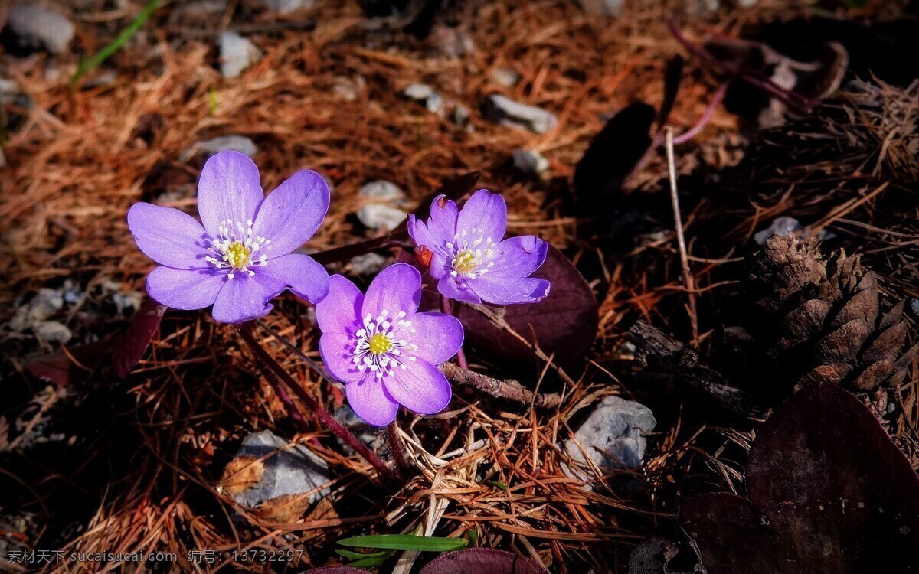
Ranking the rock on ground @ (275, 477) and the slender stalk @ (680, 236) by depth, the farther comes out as the slender stalk.
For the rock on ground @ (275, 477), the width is 1.5 centimeters.
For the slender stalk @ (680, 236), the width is 0.1 centimeters.
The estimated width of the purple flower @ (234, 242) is 2.3 centimeters.
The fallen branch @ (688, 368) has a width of 0.5 centimeters.
